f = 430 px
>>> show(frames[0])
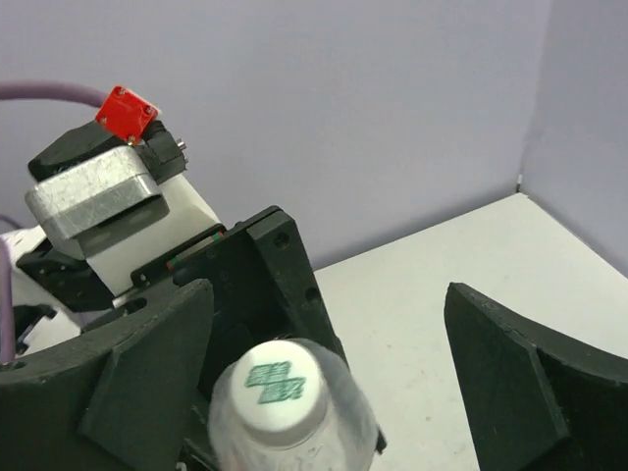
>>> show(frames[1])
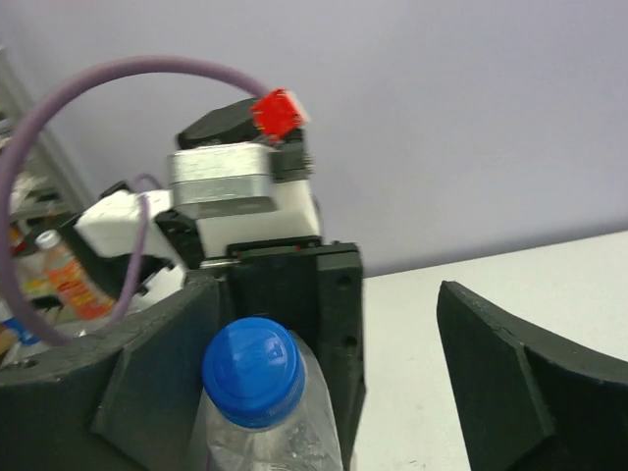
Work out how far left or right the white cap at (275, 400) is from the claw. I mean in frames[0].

left: 1.6 cm

